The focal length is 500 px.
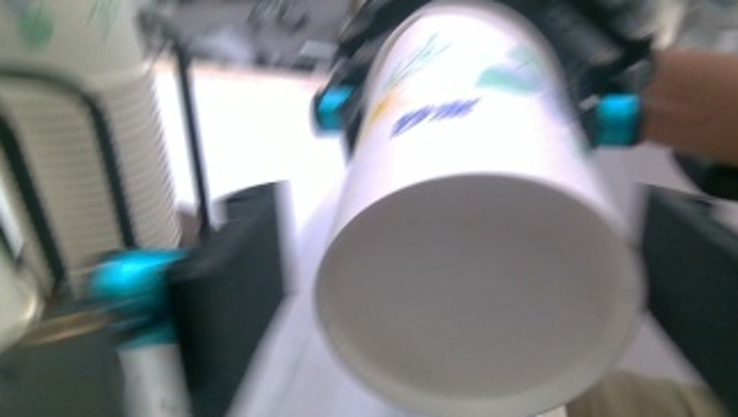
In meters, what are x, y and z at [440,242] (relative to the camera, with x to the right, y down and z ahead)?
(0.012, 0.006, 0.081)

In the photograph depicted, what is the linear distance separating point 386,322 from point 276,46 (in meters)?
2.92

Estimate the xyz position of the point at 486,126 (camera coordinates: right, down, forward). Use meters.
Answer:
(0.021, -0.014, 0.085)

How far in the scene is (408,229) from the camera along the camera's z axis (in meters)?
0.08

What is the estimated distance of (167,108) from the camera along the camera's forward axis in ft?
1.61

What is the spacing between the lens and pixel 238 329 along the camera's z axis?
0.260 feet

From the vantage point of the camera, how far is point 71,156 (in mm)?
221

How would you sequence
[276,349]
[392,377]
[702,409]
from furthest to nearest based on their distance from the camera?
[702,409] → [276,349] → [392,377]

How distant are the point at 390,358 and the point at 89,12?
192 mm

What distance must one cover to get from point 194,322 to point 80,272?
213 millimetres

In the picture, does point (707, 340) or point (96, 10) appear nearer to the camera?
point (707, 340)

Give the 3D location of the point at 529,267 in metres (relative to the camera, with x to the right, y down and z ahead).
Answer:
(0.027, 0.010, 0.081)

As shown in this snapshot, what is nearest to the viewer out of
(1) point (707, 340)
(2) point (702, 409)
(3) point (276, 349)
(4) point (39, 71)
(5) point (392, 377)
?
(1) point (707, 340)

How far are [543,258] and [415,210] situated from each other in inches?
0.89

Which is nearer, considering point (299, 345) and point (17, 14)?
point (17, 14)

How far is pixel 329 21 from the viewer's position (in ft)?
11.09

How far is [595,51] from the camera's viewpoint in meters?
0.16

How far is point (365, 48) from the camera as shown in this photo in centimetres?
18.8

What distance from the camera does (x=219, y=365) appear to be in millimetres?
75

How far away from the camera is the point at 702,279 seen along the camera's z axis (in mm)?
70

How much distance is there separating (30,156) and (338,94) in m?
0.14

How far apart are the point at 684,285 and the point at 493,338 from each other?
0.03m

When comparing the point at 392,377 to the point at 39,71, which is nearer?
the point at 392,377
